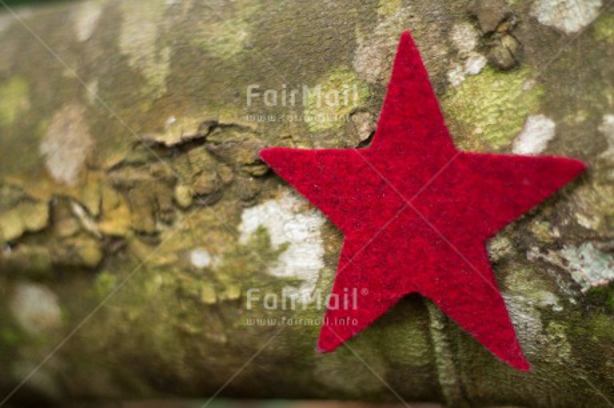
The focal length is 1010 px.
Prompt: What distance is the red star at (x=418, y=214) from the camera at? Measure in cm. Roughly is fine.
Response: 17 cm

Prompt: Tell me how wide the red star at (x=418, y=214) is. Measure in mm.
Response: 60 mm

